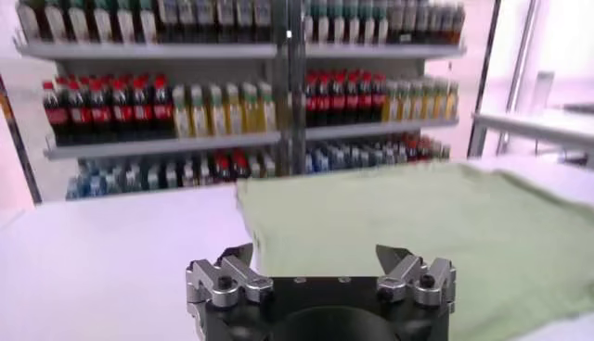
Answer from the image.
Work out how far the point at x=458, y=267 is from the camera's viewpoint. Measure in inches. 15.3 in or so.
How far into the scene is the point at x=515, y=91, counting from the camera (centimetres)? Around 248.3 cm.
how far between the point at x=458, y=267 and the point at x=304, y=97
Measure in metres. That's roughly 0.988 m.
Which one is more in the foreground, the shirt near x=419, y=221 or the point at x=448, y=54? The shirt near x=419, y=221 is closer.
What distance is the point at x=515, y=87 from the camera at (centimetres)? Looks like 248.4 cm.
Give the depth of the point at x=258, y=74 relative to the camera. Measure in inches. Depth: 60.9 in.
